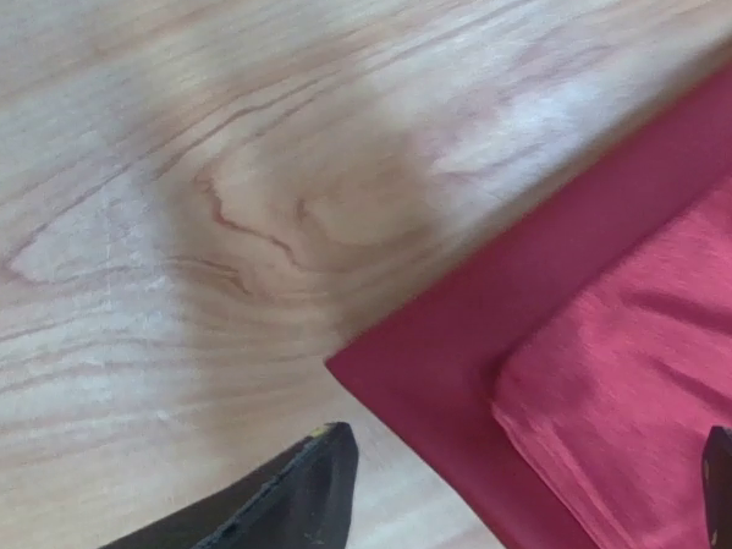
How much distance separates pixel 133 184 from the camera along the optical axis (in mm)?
169

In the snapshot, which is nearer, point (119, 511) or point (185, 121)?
point (185, 121)

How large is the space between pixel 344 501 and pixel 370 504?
56 millimetres

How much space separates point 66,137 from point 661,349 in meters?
0.14

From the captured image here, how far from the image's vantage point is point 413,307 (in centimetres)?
18.0

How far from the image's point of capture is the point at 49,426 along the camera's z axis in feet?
0.59

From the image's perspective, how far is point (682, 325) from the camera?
18.6cm

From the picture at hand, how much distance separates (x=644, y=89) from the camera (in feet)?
0.56

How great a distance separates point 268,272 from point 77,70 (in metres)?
0.05

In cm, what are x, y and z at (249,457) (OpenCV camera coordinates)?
(-2.6, 4.2, 18.6)

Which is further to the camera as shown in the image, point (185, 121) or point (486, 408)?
point (486, 408)

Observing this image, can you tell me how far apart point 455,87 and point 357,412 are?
76 mm

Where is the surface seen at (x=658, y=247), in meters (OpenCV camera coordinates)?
(0.069, -0.007, 0.180)

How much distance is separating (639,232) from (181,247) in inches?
3.95

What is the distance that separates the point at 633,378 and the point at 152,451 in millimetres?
113

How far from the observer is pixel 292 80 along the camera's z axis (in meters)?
0.17

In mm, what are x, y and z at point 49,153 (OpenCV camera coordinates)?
(-58, -22, 167)

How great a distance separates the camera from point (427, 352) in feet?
0.60

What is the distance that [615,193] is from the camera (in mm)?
176

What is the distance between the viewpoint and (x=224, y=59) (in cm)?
16.4
